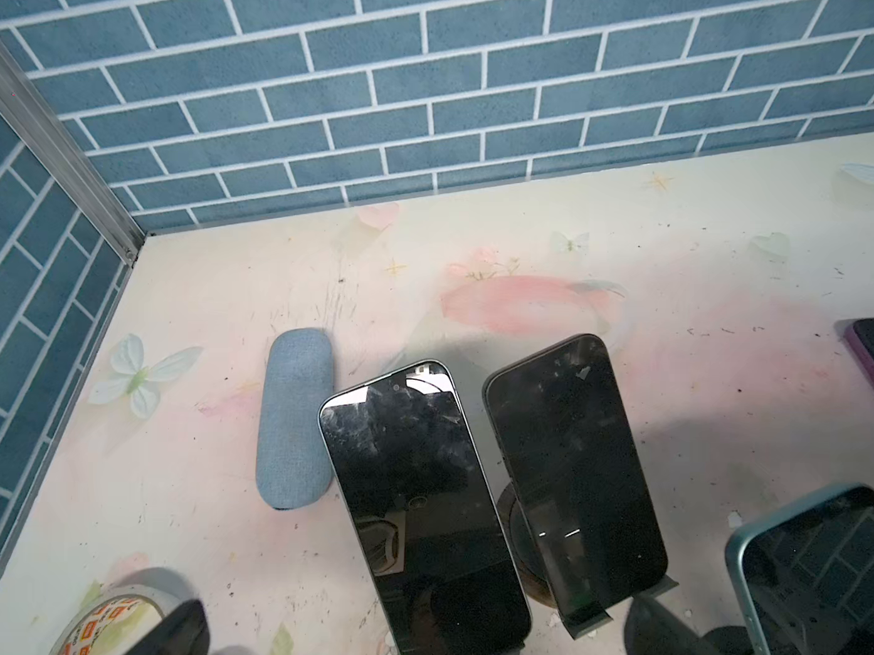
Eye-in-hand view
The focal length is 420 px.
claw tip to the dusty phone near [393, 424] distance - 12.1 centimeters
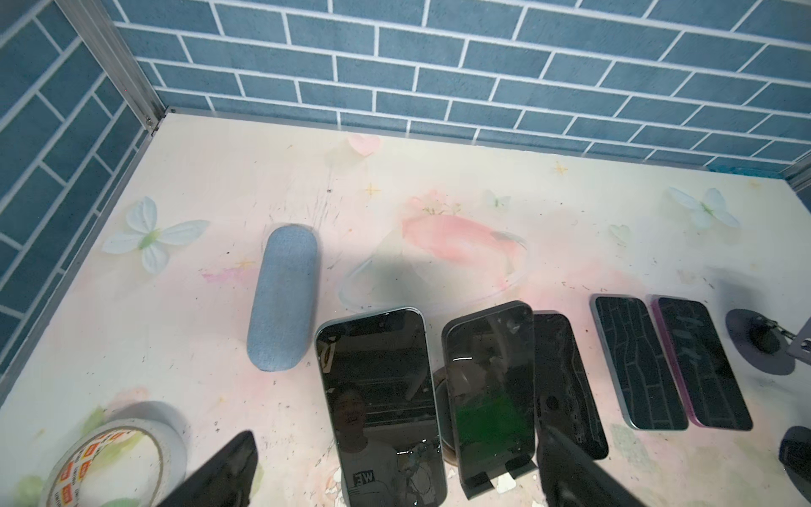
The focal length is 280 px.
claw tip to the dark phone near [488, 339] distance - 13.1 centimeters
